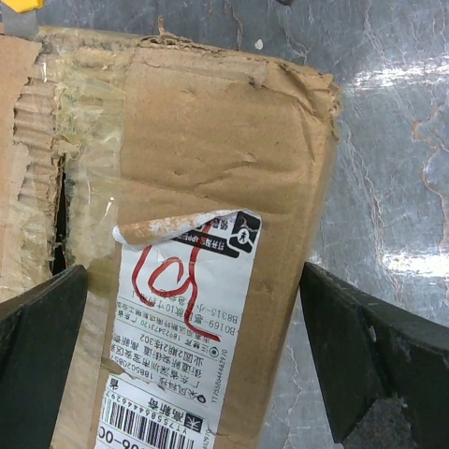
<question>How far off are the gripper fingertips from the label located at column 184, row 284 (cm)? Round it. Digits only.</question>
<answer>2</answer>
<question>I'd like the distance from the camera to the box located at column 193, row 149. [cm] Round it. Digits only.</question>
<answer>12</answer>
